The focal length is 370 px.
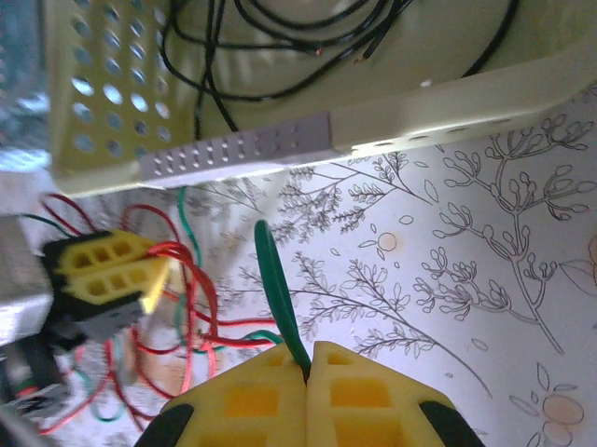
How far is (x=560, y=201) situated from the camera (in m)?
0.140

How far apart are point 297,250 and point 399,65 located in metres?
0.105

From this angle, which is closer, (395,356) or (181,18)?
(395,356)

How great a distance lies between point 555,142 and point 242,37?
0.170m

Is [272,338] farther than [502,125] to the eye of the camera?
Yes

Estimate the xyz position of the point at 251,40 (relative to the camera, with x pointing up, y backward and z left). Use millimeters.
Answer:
(106, -210, 29)

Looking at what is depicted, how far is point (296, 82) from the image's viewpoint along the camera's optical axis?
0.196 meters

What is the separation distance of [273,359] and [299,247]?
11.9cm

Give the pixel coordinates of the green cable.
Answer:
(277,279)

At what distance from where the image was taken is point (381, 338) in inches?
6.88

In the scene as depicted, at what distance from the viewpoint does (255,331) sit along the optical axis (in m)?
0.212

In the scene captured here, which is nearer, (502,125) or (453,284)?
(502,125)

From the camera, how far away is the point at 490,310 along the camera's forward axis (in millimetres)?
152

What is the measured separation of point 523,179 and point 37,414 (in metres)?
0.259

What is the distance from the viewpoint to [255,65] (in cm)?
20.9

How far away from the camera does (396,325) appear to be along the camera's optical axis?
17.1cm

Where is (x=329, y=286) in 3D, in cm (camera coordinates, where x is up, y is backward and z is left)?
(-3.3, -18.9, -1.5)

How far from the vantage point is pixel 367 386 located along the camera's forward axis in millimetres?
70
